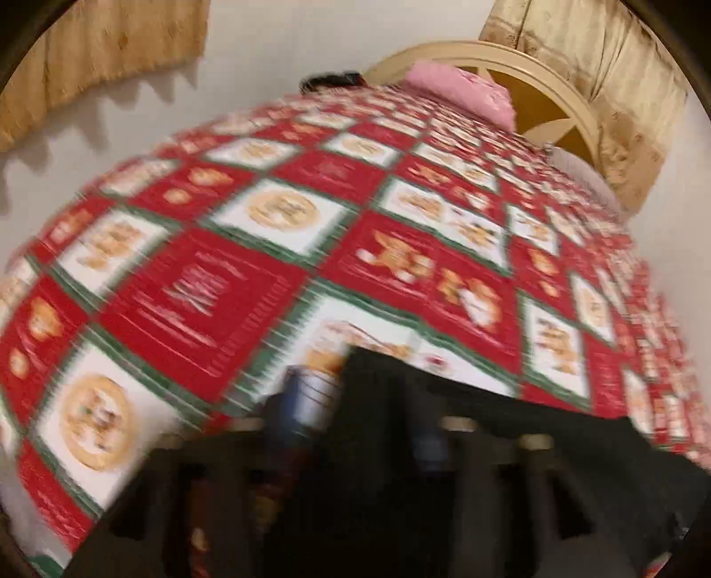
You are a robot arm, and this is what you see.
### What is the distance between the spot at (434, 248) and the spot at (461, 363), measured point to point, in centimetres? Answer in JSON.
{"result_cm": 9.7}

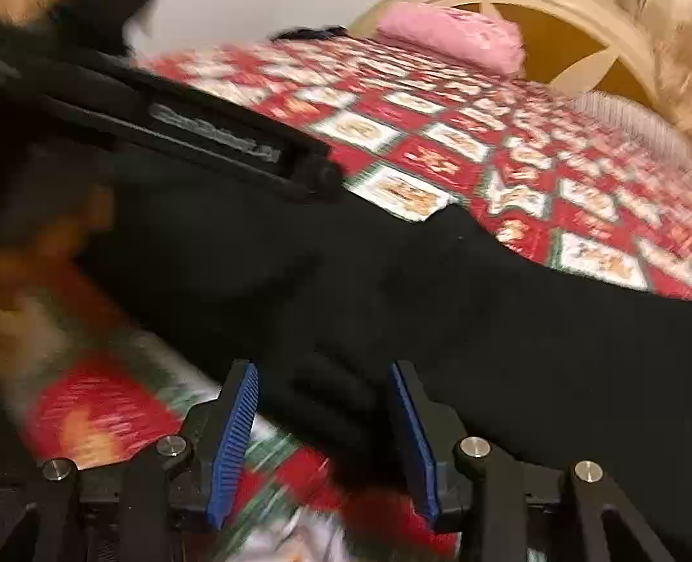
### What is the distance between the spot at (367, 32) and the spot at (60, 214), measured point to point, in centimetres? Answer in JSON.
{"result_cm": 195.5}

